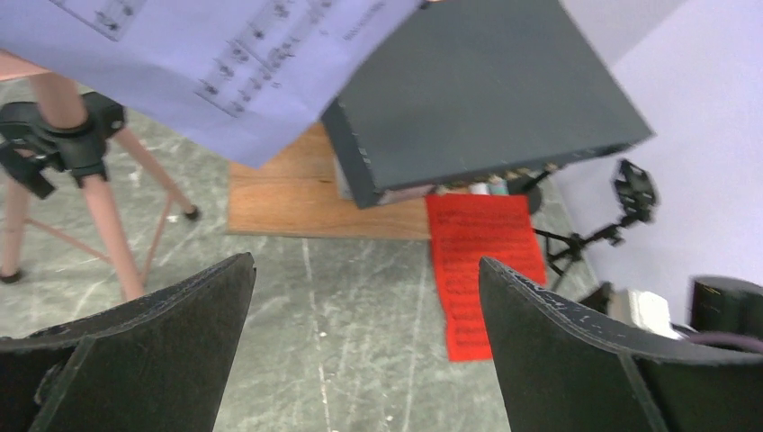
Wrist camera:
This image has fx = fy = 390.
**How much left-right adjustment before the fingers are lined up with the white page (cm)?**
5.0 left

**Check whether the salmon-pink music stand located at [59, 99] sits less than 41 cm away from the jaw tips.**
yes

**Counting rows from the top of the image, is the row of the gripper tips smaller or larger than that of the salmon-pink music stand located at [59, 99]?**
larger

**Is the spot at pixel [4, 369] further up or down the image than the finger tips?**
down

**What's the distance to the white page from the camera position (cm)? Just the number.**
14.6

